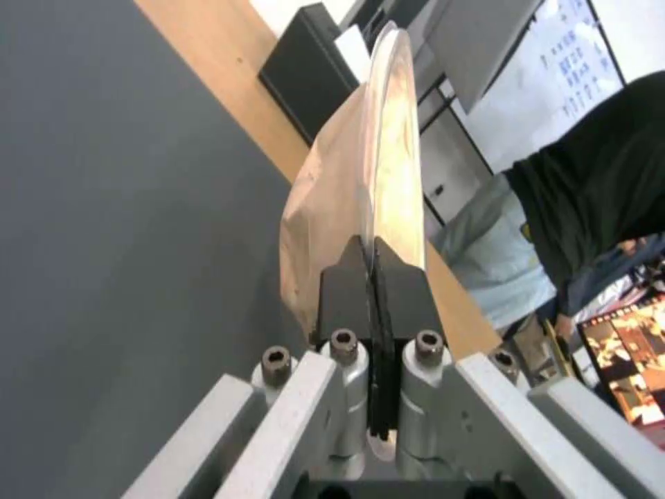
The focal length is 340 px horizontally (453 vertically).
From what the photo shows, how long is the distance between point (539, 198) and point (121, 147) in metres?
1.104

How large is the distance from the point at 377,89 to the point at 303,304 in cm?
9.1

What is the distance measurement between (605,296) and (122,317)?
1951 millimetres

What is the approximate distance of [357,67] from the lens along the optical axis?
1.544ft

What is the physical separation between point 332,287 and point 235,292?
0.160m

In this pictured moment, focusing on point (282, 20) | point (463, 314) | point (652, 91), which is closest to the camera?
point (282, 20)

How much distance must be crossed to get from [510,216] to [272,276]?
974mm

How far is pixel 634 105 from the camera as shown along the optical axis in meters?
0.893

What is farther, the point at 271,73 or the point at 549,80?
the point at 549,80

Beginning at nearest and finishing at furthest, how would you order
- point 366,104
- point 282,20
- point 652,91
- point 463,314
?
point 366,104 < point 282,20 < point 463,314 < point 652,91

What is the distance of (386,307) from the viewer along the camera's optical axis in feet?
0.388

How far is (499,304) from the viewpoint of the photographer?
111.0 centimetres

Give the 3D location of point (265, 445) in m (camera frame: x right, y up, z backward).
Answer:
(-0.013, -0.029, -0.066)

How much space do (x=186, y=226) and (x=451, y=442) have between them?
227 mm

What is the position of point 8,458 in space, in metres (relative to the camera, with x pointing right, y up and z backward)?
(-0.132, -0.064, -0.135)

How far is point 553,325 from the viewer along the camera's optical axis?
165.0cm

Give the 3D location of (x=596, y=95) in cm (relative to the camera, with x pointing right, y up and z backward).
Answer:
(168.6, 73.6, -211.6)

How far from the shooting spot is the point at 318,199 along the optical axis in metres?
0.176

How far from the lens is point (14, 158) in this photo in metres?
0.183

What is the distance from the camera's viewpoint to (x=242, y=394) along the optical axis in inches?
3.27

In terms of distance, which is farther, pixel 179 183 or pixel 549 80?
pixel 549 80

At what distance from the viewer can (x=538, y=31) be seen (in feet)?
6.575

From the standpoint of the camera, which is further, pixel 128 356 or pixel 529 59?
pixel 529 59
